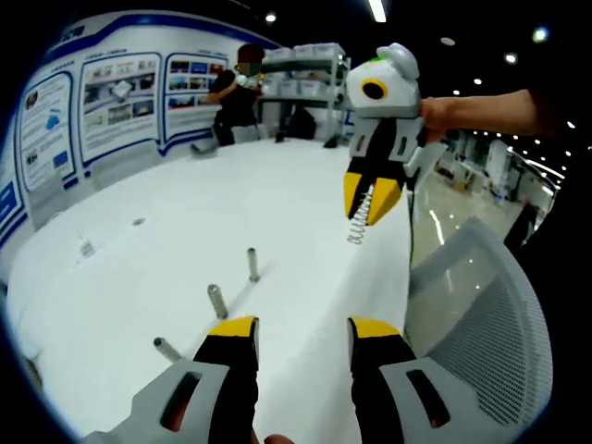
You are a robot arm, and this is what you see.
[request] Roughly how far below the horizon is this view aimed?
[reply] 31°
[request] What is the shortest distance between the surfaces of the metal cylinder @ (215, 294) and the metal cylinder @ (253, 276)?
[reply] 6.5 centimetres
